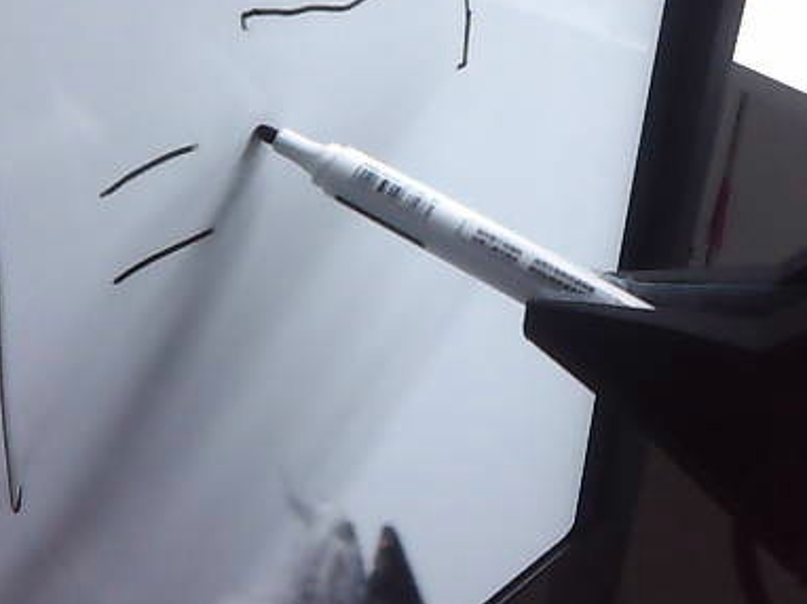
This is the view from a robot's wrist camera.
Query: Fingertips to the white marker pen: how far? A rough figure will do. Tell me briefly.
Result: About 162 millimeters straight-line.
